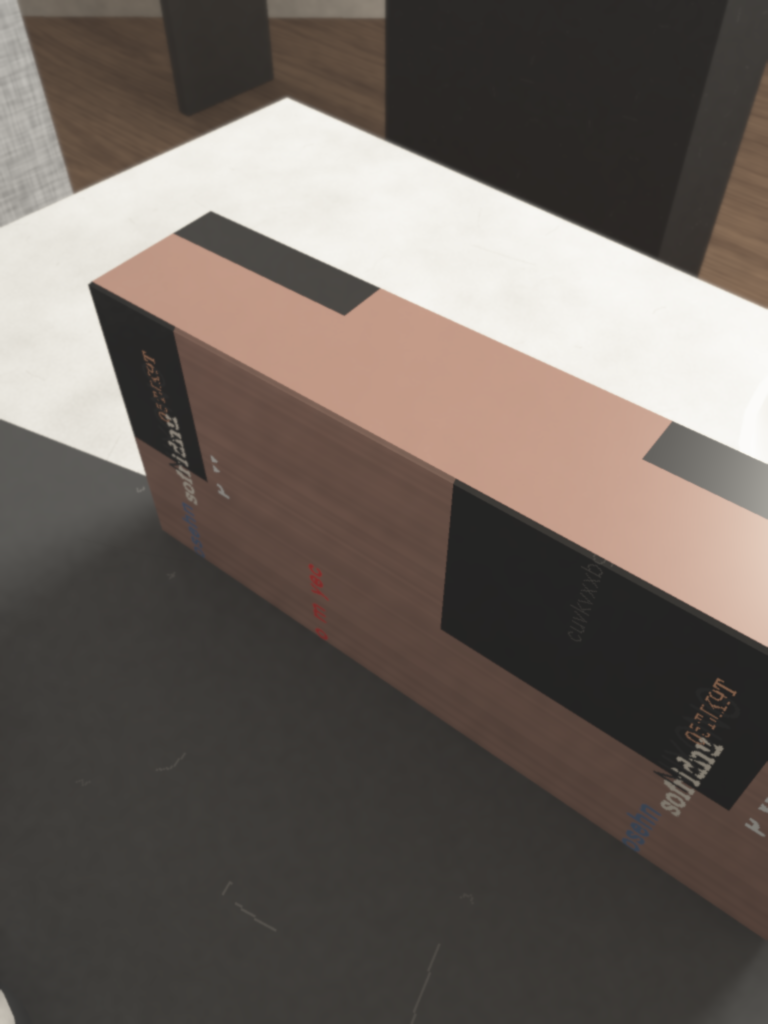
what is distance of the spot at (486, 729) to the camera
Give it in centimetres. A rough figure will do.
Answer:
21 cm
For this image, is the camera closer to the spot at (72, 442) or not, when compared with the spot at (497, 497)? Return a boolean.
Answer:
false
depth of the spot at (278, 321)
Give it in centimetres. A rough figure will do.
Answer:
18 cm
